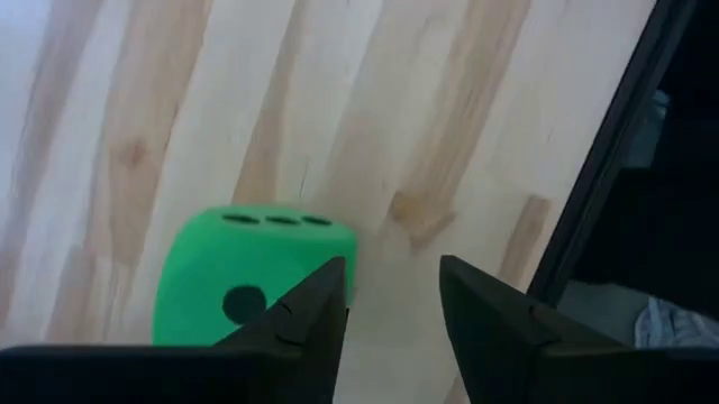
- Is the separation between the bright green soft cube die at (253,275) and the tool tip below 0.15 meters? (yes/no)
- Yes.
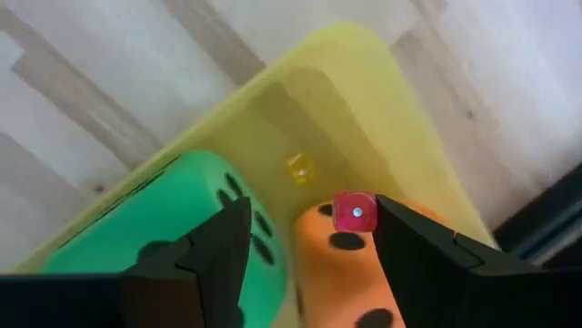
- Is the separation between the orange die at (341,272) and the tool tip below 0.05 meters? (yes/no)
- Yes.
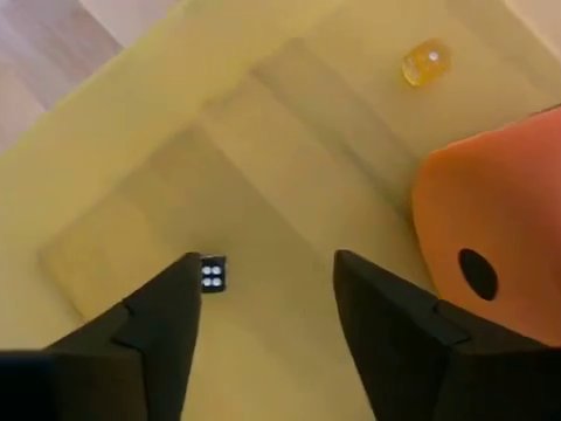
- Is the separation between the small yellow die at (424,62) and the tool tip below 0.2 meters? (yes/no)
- Yes.
